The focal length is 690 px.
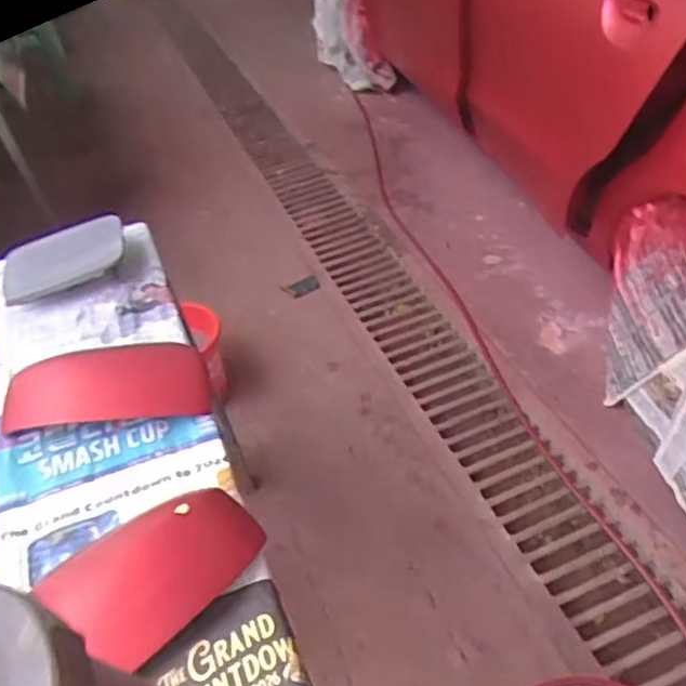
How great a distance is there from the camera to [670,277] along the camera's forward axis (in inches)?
55.05

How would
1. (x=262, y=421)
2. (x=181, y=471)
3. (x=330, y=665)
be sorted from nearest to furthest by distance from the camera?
(x=181, y=471) < (x=330, y=665) < (x=262, y=421)

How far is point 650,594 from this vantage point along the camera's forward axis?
134.2 centimetres

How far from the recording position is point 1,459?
2.641ft

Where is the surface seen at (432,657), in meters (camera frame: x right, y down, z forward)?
(0.166, 0.584, 1.285)

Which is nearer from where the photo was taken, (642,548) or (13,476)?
(13,476)

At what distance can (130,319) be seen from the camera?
979 millimetres

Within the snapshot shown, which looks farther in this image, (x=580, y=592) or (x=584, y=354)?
(x=584, y=354)

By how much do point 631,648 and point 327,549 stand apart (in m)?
0.615

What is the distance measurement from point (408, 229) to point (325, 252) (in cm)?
32.0

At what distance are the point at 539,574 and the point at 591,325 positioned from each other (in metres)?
0.805

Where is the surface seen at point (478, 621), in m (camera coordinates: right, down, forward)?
(0.261, 0.536, 1.331)

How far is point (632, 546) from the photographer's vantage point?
1417mm

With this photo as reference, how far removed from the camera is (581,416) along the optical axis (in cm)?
169.4

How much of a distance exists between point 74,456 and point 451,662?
839mm

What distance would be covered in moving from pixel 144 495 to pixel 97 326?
32.8 cm

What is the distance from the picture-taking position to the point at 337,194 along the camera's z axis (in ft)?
8.946

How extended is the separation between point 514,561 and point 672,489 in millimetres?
369

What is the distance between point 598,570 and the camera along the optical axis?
1404 mm

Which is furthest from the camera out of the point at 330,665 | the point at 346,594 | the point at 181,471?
the point at 346,594

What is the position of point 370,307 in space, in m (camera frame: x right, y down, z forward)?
(0.085, -0.109, 2.145)

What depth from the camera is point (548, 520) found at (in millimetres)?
1489

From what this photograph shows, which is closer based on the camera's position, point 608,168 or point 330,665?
point 330,665
